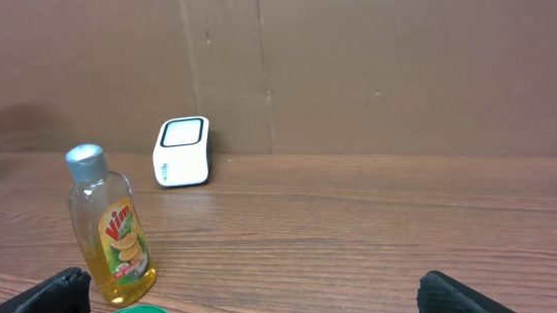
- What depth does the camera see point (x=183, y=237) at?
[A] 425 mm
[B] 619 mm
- A
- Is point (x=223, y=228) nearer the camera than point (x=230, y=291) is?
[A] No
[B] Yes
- A
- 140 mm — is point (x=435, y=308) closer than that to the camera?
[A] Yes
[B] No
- A
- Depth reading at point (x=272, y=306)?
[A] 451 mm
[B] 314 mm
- B
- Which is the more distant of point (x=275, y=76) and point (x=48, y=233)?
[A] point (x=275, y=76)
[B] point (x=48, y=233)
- A
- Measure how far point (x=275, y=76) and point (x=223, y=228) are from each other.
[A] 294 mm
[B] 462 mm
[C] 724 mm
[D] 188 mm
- A
